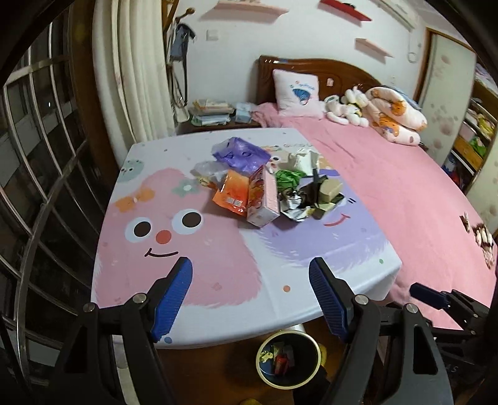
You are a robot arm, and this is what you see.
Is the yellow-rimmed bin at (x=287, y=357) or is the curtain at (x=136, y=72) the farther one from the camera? Looks like the yellow-rimmed bin.
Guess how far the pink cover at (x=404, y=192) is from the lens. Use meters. 0.75 meters from the camera.
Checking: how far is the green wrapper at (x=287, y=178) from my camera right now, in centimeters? I'd say 43 centimeters.
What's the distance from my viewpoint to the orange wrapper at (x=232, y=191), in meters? Around 0.40 meters.
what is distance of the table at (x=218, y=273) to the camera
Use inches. The table at (x=218, y=273) sits about 12 inches away.
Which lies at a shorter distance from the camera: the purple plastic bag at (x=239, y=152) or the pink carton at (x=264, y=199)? Looks like the pink carton.
